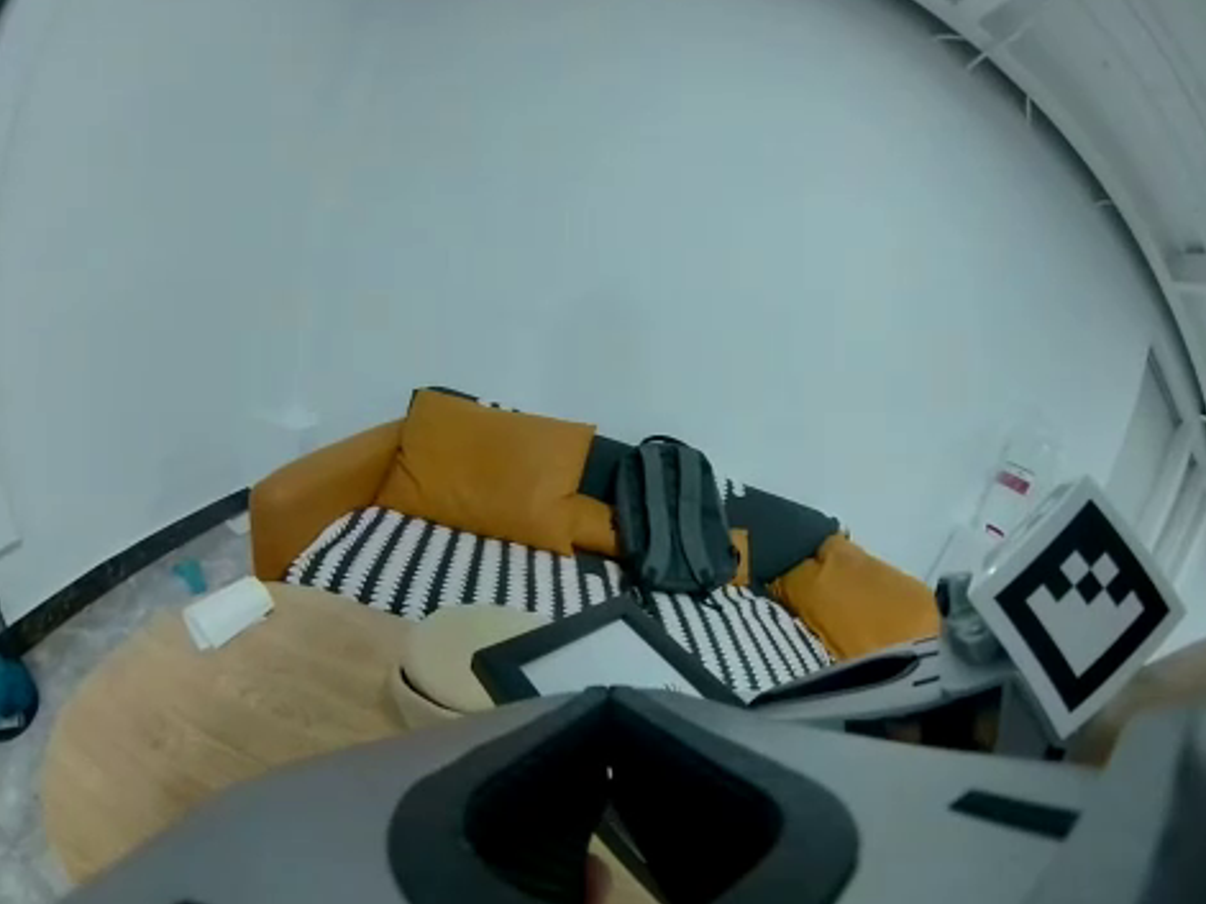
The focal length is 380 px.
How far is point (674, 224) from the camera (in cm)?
99.9
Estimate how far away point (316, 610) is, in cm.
47.7
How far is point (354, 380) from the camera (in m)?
1.138
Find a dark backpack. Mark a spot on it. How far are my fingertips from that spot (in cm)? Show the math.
Where the fingertips would meet: pixel (626, 672), depth ≈ 11.0 cm
Dark backpack: pixel (669, 510), depth ≈ 104.8 cm
Ahead = object depth - fingertip depth = 104.8 - 11.0 = 93.8 cm
Right of the fingertips ≈ 18.4 cm
Down from the fingertips ≈ -0.9 cm
Distance = sqrt(ahead^2 + right^2 + down^2) = sqrt(93.8^2 + 18.4^2 + (-0.9)^2) = 95.6 cm
